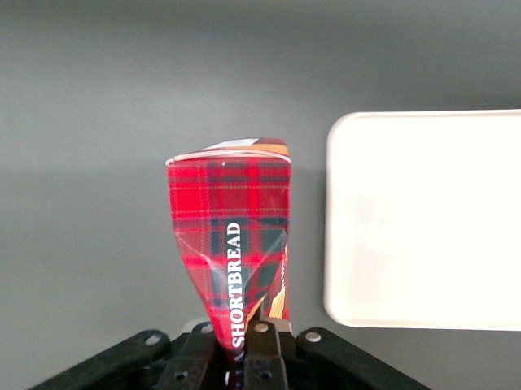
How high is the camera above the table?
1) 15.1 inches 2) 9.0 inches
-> 1
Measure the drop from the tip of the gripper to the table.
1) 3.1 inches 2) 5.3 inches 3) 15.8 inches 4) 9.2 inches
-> 4
